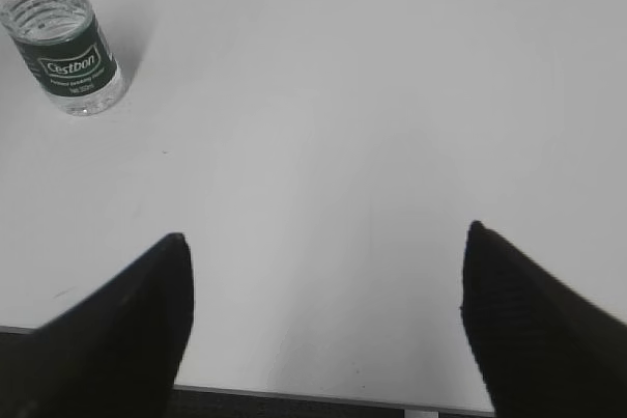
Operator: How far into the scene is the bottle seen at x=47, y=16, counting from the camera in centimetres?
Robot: 35
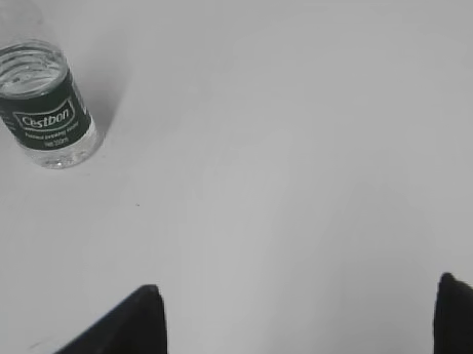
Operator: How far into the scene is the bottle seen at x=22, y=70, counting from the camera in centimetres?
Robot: 35
